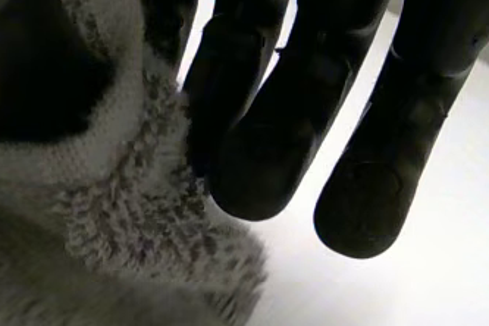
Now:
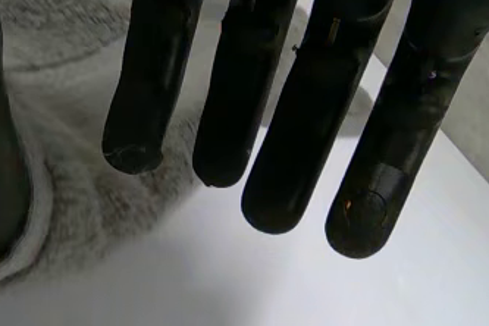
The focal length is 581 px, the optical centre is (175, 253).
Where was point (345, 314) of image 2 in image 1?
out of view
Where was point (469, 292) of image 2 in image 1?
out of view
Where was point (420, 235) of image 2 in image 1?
out of view
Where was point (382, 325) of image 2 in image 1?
out of view
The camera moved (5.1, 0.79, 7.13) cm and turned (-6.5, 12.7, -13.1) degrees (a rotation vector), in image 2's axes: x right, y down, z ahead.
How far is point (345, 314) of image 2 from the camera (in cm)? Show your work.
In image 1: out of view, so can't triangulate
Depth ~ 24.4 cm
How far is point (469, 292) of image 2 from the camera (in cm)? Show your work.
In image 1: out of view, so can't triangulate
Depth ~ 35.0 cm
